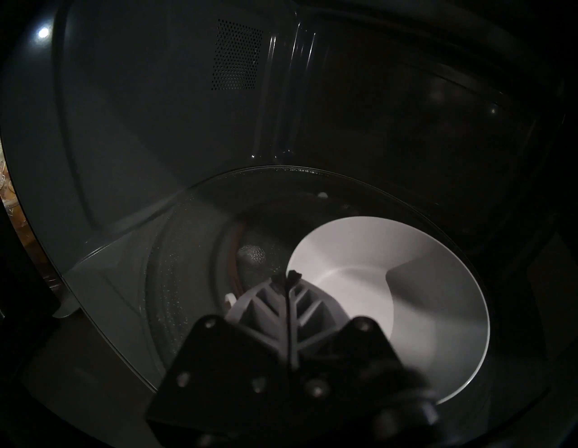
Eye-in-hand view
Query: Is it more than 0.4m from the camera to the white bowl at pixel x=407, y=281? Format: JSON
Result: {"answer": false}
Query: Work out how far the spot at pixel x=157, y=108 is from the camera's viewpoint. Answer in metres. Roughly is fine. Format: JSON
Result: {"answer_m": 0.16}
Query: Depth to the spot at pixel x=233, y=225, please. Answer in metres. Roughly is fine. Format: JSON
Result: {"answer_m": 0.21}
